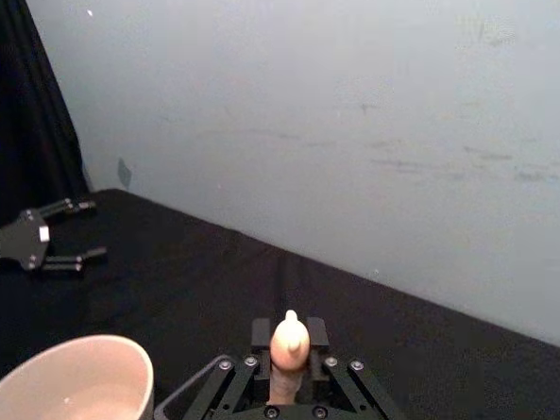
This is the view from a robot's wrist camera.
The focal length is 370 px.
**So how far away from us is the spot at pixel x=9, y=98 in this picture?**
85.4 centimeters

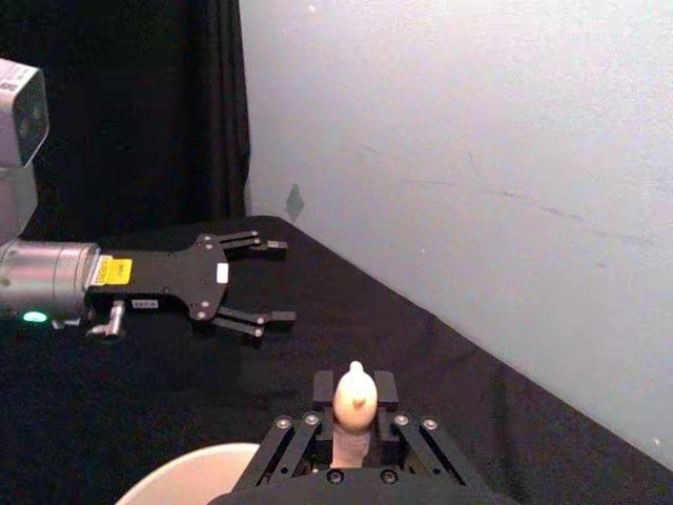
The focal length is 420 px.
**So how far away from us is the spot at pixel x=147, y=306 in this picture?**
30.7 centimeters

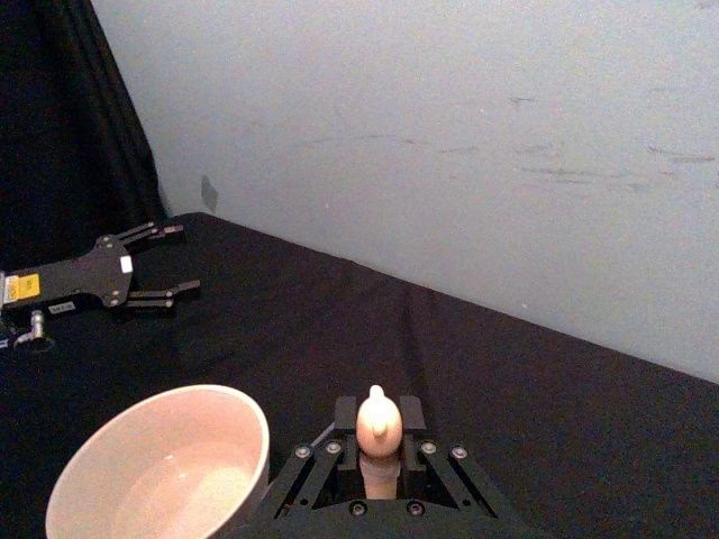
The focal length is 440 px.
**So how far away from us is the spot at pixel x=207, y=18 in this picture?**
60.7 centimeters

